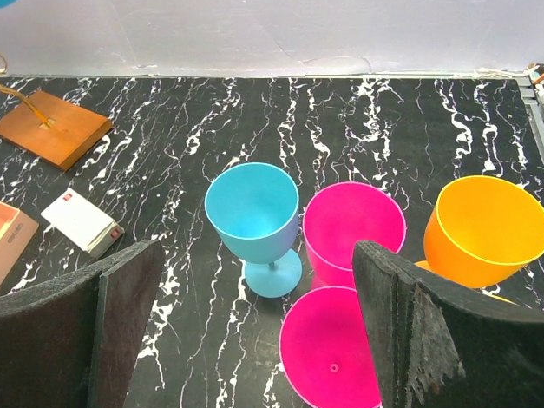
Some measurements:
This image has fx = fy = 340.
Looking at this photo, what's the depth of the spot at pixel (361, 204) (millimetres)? 312 mm from the camera.
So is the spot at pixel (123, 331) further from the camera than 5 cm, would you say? Yes.
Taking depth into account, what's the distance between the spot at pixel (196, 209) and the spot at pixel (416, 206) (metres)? Somewhere around 0.312 m.
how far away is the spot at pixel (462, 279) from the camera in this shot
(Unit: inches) 11.1 in, roughly.
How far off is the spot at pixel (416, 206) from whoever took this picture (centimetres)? Close to 46.4 cm.
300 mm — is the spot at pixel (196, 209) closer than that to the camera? No.
